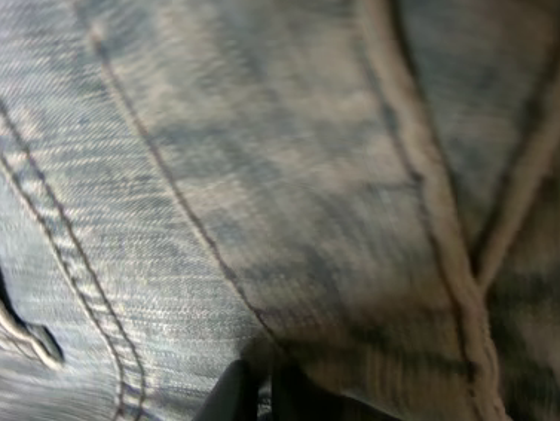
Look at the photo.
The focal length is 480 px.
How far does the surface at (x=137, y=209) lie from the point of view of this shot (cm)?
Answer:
It's roughly 9.9 cm from the lens.
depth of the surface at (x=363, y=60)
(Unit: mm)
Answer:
Roughly 76 mm from the viewpoint.
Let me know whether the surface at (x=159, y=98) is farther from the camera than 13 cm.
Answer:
No
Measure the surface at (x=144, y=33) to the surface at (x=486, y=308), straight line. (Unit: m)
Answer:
Estimated: 0.077 m.
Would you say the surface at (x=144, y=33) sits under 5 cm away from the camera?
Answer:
No
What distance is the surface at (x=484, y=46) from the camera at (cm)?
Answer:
Roughly 7.1 cm from the viewpoint.
